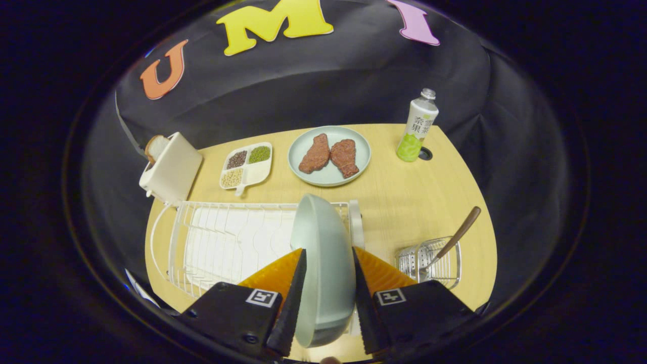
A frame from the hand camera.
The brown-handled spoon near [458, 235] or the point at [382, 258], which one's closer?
the brown-handled spoon near [458, 235]

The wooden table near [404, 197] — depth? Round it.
0.33m

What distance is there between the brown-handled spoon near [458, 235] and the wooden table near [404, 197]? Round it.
0.18m

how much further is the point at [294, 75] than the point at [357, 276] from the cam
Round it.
0.31m

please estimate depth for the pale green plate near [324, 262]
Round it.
0.09m

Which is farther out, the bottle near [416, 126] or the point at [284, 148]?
the point at [284, 148]

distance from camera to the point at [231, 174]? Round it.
0.40m

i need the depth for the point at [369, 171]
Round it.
0.37m

